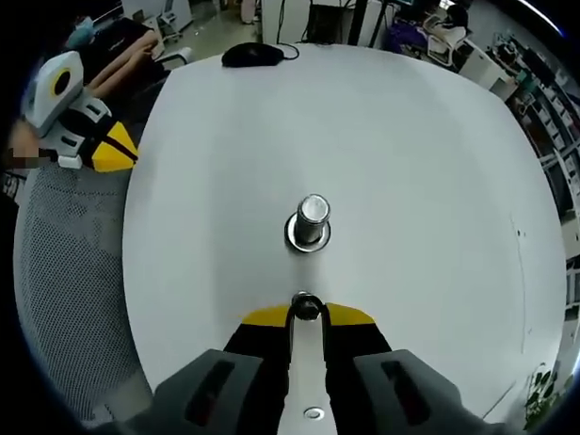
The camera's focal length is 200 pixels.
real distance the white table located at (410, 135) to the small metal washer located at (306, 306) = 9.8 inches
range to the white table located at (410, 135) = 8.6 inches
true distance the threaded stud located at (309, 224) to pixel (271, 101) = 8.1 inches
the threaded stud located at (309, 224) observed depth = 4.4 inches
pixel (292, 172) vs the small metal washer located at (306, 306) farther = Pixel (292, 172)
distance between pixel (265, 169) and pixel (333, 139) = 3.3 inches
